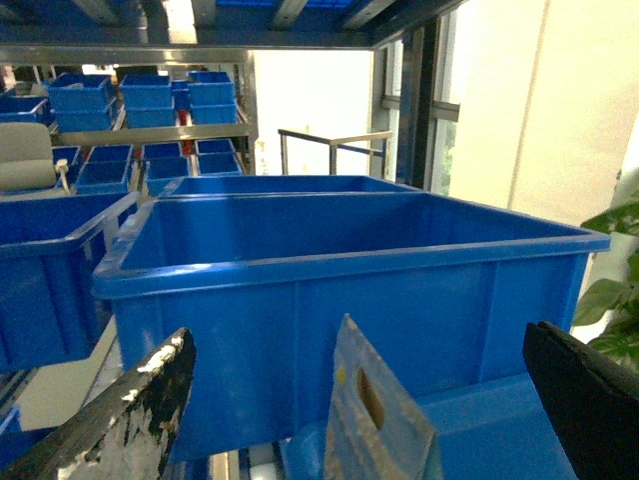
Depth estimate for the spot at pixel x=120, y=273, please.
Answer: 27.3 cm.
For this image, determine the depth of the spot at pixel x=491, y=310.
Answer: 38.0 cm.
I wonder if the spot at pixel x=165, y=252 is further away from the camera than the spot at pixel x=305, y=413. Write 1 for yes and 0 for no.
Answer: 1
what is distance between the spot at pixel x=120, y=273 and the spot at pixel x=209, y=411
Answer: 13.3 cm.
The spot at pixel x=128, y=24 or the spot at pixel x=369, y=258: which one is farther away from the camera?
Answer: The spot at pixel x=128, y=24.
